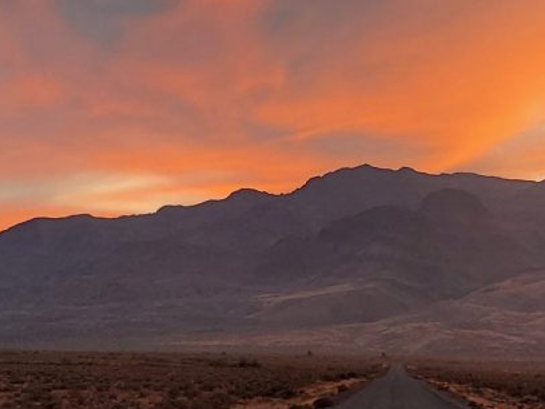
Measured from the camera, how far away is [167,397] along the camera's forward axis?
1833 inches

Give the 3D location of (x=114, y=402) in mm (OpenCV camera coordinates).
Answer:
(-6669, 8675, 42513)

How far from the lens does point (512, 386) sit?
223 ft

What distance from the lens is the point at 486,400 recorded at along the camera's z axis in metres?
52.8

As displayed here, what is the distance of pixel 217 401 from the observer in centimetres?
4442

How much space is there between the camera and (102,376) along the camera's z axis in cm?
6673

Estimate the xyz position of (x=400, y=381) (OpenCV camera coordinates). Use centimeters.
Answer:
(1027, 1408, 7260)

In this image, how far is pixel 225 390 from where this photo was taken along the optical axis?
53.0 metres

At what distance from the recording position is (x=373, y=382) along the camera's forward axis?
71.5m

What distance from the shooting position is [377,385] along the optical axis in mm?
65987

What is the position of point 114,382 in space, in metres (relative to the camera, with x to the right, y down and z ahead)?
(-9.16, 10.70, 58.26)

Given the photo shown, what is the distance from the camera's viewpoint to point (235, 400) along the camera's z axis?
47674 millimetres
